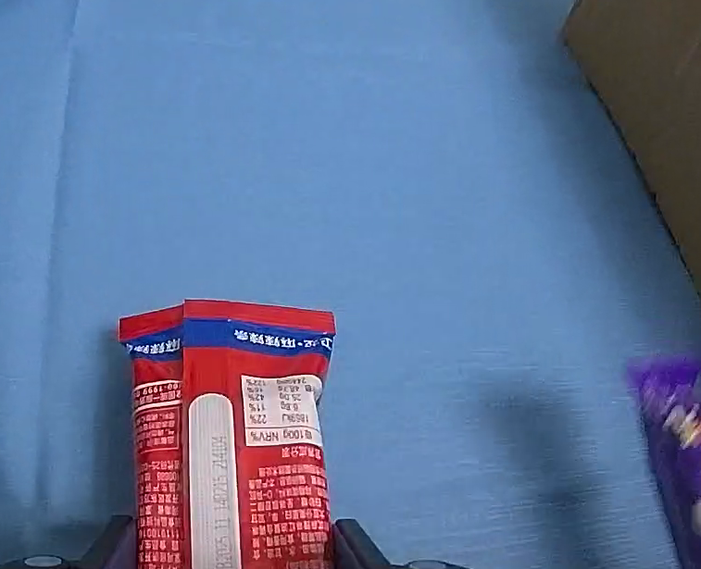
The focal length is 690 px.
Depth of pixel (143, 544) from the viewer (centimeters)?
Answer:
13 centimeters.
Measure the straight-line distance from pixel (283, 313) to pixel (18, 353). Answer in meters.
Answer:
0.09 meters or so.
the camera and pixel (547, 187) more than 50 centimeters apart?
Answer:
No
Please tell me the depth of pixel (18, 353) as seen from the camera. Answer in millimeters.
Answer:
The depth is 195 millimeters.
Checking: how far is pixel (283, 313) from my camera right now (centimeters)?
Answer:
I'd estimate 17 centimeters.
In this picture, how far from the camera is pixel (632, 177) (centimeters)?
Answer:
33 centimeters or so.
